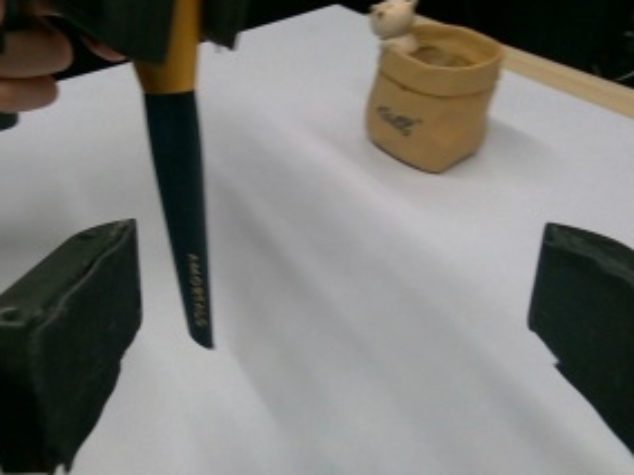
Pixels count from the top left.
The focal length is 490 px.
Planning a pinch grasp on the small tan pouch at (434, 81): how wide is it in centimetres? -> 7.5cm
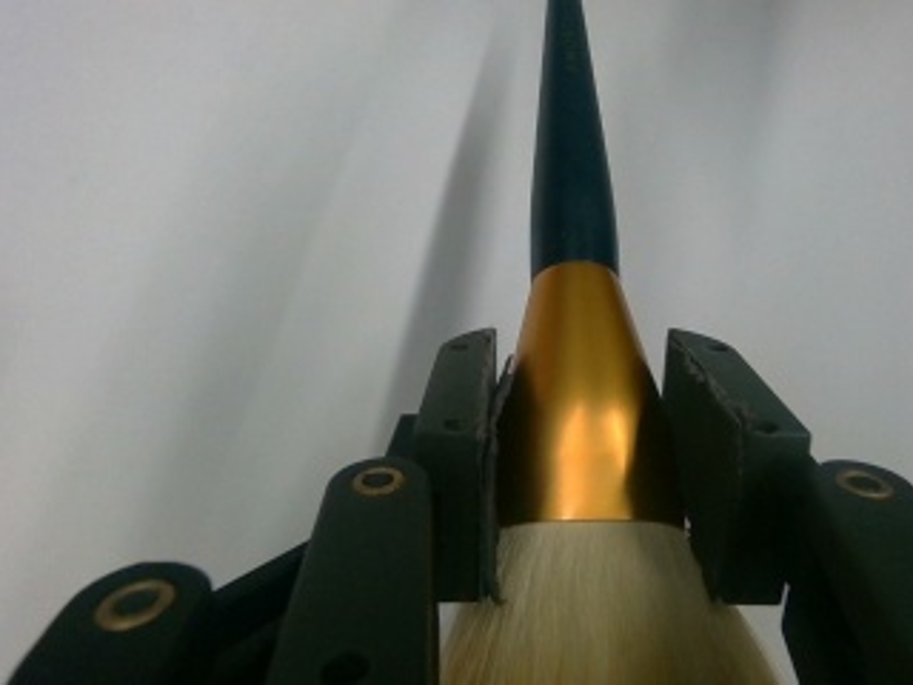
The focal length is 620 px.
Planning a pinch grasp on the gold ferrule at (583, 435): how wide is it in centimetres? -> 2.1cm
